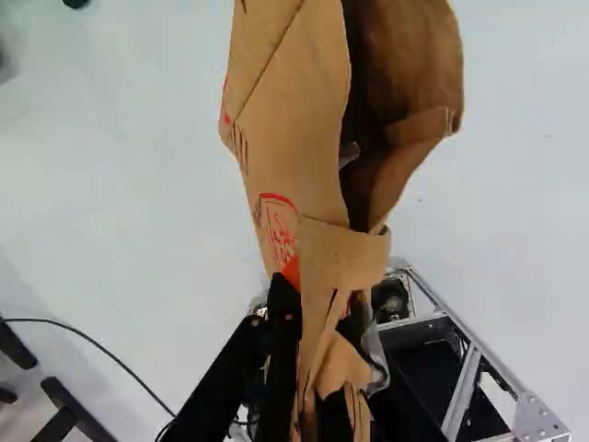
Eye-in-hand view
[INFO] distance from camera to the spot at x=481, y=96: 0.616 meters.
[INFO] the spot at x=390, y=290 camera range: 0.687 meters.
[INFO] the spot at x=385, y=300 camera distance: 0.676 meters.
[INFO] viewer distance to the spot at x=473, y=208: 0.721 meters.
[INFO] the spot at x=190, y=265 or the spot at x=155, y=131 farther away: The spot at x=190, y=265.
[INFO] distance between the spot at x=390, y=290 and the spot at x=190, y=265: 0.703 meters.
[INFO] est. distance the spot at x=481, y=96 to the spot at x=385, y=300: 0.657 meters.
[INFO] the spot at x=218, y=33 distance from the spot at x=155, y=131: 0.327 meters.
